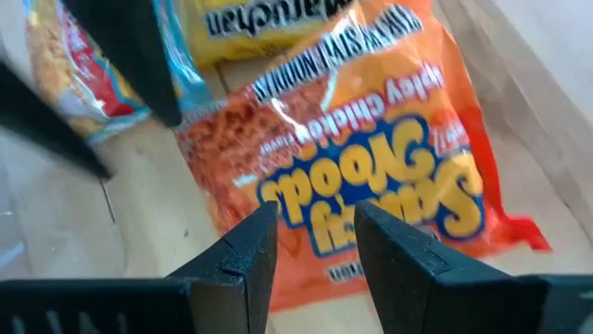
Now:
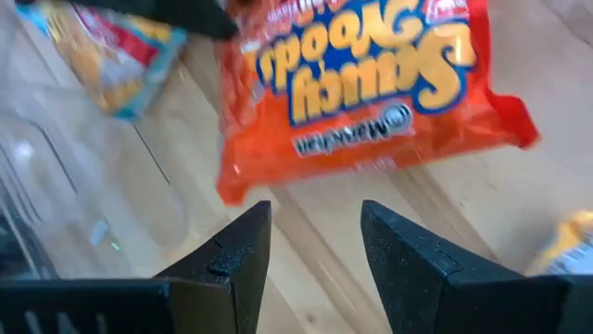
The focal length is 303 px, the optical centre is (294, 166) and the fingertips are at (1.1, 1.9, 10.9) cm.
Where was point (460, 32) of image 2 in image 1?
[469, 160]
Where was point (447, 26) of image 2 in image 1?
[457, 157]
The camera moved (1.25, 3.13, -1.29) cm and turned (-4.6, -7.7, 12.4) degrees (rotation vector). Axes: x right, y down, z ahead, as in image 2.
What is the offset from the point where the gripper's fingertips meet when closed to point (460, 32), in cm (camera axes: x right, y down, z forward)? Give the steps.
Match in image 1: (469, 160)
Lens distortion: small
With the camera's turn undone = (469, 160) rotated by (4.6, 7.7, -12.4) degrees = (521, 88)
Disparity in x = 521 - 460 = 61 px
Pixels from centre = 521 - 294 = 227 px
Depth = (focal length × move right - pixels from centre × move ahead) / disparity = (303 × 1.25 - 227 × (-1.29)) / 61 = (378.75 - (-292.83)) / 61 = 671.58 / 61 = 11.0 cm
Right of the camera ≈ 6.2 cm
Down from the camera ≈ -5.0 cm
From the fingertips = (right, down, depth) - fingertips = (6.2, -5.0, 11.0) - (1.1, 1.9, 10.9) = (5.1, -6.9, 0.1) cm
Is that point where the fingertips would close? no
